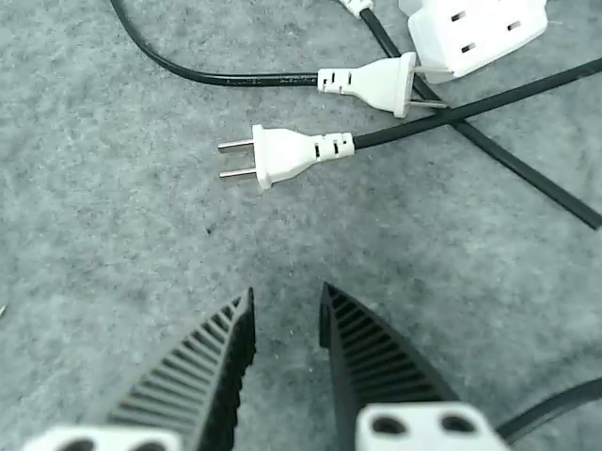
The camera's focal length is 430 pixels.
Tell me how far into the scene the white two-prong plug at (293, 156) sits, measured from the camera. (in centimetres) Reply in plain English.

Measured from the camera, the white two-prong plug at (293, 156) is 13.6 cm away.

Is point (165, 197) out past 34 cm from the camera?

No.

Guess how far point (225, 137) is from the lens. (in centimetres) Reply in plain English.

The camera sees point (225, 137) at a depth of 14.3 cm.

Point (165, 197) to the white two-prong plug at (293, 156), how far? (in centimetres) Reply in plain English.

The real-world distance between point (165, 197) and the white two-prong plug at (293, 156) is approximately 4.5 cm.

